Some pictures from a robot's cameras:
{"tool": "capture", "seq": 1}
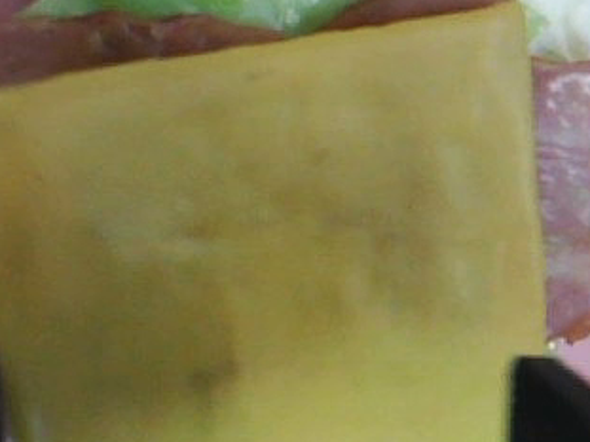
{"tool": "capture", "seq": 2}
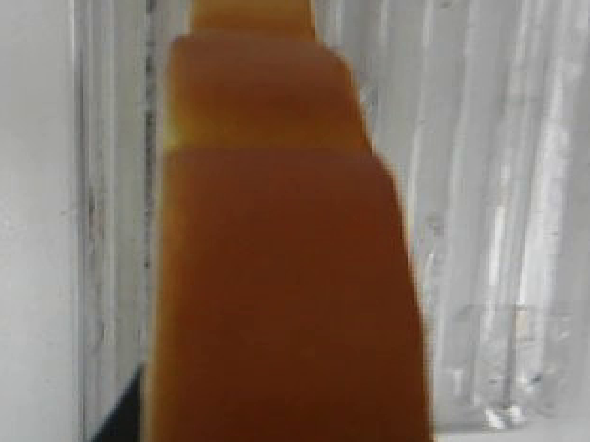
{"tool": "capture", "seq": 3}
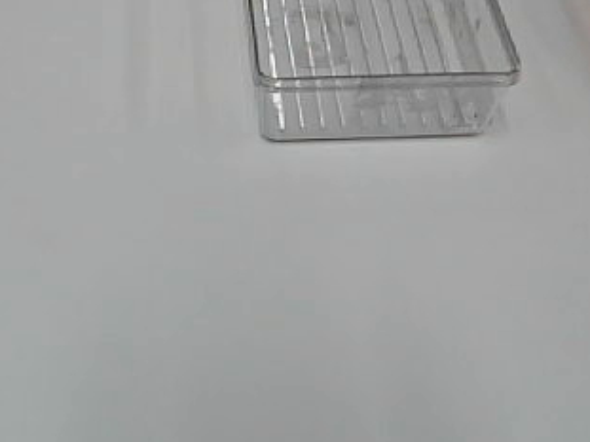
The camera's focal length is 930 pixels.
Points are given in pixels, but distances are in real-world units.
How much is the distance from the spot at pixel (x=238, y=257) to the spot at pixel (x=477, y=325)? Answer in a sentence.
The distance of the spot at pixel (x=238, y=257) from the spot at pixel (x=477, y=325) is about 11.4cm.

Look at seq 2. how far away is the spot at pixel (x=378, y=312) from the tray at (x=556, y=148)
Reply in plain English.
Straight-line distance, the tray at (x=556, y=148) to the spot at pixel (x=378, y=312): 18.9cm.

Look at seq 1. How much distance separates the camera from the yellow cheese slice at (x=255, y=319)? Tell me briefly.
The yellow cheese slice at (x=255, y=319) sits 12.8cm from the camera.

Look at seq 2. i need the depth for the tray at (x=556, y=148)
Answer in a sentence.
Judging by eye, the tray at (x=556, y=148) is 24.6cm from the camera.

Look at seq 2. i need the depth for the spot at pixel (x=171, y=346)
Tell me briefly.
The depth of the spot at pixel (x=171, y=346) is 6.9cm.

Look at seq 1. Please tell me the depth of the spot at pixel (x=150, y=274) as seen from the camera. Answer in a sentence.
The distance between the lens and the spot at pixel (x=150, y=274) is 12.0cm.

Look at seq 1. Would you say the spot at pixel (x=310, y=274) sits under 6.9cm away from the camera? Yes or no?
No.

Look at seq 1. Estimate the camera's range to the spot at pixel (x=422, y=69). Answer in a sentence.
Relative to the camera, the spot at pixel (x=422, y=69) sits at a depth of 13.3cm.

